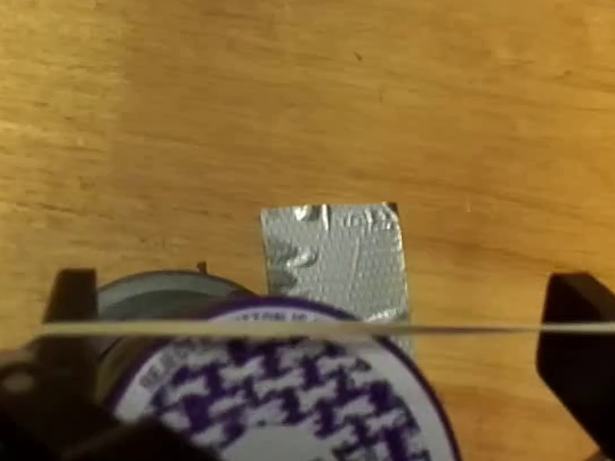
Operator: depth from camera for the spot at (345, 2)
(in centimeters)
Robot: 30.4 centimeters
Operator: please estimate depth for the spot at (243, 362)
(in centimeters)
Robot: 15.8 centimeters
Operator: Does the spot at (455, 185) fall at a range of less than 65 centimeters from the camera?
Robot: Yes
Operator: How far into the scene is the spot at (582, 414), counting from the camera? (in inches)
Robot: 6.3 inches
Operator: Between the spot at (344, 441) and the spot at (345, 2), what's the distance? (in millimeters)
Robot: 187 millimeters
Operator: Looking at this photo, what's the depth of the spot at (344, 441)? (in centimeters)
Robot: 16.1 centimeters
